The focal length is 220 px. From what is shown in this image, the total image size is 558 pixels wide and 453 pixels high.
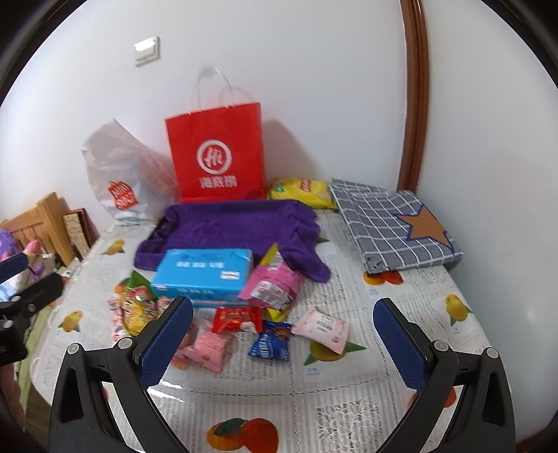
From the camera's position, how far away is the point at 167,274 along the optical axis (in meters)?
0.29

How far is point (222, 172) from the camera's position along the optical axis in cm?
48.6

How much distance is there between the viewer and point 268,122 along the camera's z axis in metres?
0.54

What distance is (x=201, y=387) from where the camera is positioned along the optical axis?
207mm

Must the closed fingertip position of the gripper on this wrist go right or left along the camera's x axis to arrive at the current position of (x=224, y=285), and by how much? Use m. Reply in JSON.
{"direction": "left", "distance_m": 0.082}

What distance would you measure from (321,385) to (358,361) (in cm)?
5.9

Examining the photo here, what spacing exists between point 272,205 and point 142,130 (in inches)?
19.03

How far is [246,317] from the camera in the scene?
0.28 metres

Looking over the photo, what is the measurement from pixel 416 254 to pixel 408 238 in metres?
0.06

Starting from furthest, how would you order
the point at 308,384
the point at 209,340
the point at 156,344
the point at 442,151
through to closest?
the point at 442,151, the point at 209,340, the point at 308,384, the point at 156,344

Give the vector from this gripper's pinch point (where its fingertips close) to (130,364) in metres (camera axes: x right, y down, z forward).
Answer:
(-0.054, 0.008, -0.079)

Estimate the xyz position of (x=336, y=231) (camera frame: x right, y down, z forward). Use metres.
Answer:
(0.120, -0.013, 0.476)

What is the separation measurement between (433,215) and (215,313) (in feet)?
1.82

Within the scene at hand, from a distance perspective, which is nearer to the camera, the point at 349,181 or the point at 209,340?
the point at 209,340

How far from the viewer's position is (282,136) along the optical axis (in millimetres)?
560

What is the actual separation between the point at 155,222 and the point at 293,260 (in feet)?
1.37

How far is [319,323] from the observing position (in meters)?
0.27

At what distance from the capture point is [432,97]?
0.41 metres

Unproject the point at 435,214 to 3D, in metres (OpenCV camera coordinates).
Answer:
(0.436, -0.065, 0.505)

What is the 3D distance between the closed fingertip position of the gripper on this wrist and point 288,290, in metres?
0.17

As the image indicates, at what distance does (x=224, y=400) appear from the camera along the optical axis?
197 mm

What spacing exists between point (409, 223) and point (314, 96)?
421 millimetres

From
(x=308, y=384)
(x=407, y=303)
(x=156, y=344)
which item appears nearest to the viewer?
(x=156, y=344)

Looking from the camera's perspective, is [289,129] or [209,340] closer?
[209,340]

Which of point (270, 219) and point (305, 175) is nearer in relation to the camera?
point (270, 219)

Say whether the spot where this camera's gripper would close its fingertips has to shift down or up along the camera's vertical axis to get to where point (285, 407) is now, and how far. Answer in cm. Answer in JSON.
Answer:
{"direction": "down", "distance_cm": 16.2}

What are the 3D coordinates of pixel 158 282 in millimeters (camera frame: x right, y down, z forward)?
(-191, 69, 284)
